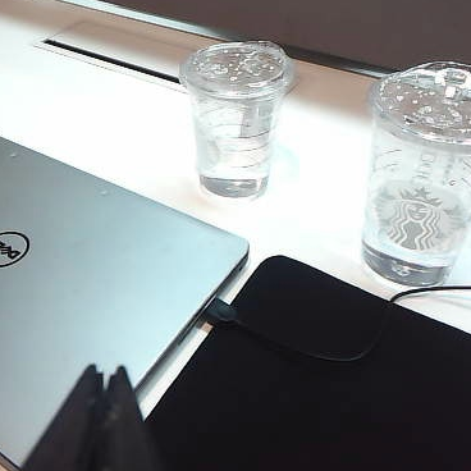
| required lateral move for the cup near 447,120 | right |
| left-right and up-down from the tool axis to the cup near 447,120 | right 18.1 centimetres, then down 8.7 centimetres |
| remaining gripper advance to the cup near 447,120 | 26.8 centimetres |
